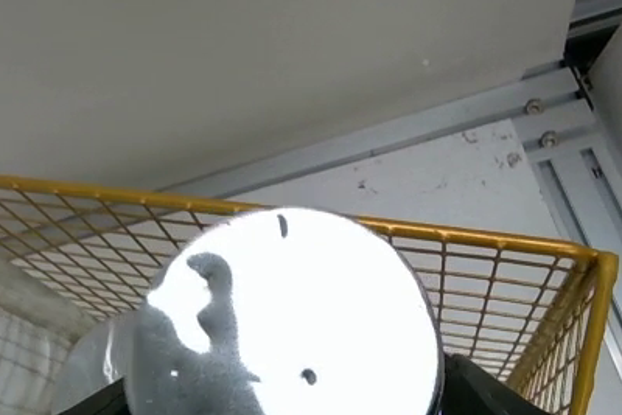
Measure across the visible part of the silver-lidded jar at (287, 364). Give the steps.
Real size ≈ 5.6 cm
Edge pixels: (133, 340), (440, 388)
Size in pixels = √((440 - 133)² + (388 - 340)²) = 311 px
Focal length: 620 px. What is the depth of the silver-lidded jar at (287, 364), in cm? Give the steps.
Depth = focal length × real size / size in pixels = 620 × 5.6 / 311 = 11.2 cm
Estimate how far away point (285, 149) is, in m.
0.473
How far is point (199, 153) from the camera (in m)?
0.453
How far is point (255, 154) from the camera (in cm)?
47.0
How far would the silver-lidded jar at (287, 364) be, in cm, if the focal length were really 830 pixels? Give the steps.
Depth = focal length × real size / size in pixels = 830 × 5.6 / 311 = 14.9 cm
